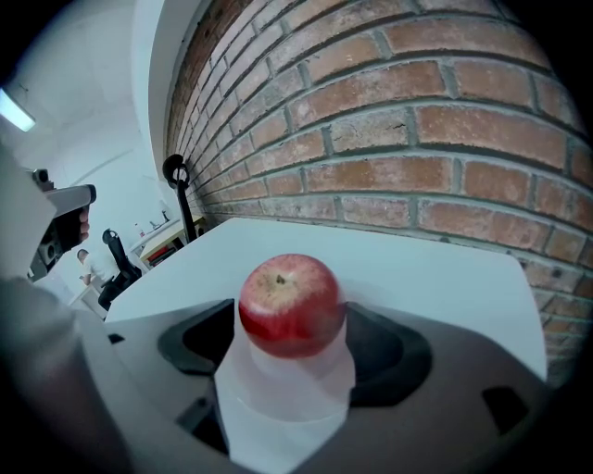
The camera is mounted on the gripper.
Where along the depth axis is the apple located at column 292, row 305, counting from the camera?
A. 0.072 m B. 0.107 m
A. 0.072 m
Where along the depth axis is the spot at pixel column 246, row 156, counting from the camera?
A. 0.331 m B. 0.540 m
A. 0.331 m
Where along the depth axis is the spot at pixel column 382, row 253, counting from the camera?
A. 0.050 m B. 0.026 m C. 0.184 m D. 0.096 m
C. 0.184 m
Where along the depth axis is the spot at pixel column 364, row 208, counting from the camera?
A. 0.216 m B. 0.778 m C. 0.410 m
A. 0.216 m
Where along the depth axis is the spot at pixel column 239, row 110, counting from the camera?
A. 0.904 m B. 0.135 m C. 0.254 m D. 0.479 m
C. 0.254 m
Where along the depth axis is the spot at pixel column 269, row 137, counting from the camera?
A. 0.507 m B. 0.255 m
B. 0.255 m
